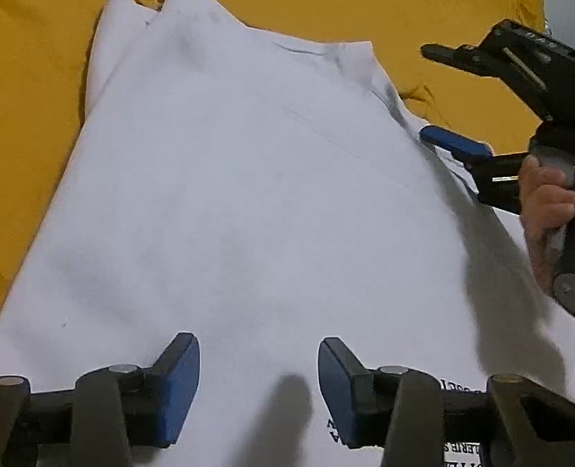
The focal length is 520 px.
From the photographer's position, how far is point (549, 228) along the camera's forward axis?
30.4cm

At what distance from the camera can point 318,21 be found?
494 mm

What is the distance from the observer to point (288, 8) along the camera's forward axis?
1.538 ft

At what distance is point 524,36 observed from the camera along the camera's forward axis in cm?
29.8

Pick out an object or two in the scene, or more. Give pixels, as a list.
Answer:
- white T-shirt (255,192)

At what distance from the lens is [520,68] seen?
0.313 meters

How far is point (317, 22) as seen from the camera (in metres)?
0.491

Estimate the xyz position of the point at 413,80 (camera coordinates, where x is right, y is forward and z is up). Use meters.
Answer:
(0.147, 0.579, 0.176)

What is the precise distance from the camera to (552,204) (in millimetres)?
300

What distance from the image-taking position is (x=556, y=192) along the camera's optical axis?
0.300 metres
